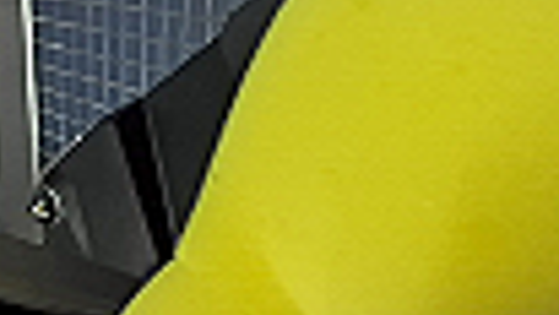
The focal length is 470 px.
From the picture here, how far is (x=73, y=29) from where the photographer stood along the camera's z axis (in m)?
0.975

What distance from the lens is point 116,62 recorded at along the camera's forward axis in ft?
3.037

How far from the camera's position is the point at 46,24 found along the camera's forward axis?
3.351ft

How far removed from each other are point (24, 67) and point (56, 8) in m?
0.177

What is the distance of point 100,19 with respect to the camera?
92.2 centimetres

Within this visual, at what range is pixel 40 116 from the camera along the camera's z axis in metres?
1.114

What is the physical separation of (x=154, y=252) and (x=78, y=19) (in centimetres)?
61.4

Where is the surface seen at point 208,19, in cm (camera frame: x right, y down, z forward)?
(-11.6, -22.9, 77.8)

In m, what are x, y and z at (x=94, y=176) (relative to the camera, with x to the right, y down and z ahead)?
(-0.230, 0.023, 0.598)

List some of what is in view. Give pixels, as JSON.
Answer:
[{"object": "yellow sponge", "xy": [502, 138]}]

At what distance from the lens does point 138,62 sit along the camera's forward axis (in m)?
0.893

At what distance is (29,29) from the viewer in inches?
41.47

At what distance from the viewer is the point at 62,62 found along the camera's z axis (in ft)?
3.350

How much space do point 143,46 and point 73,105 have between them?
269 mm
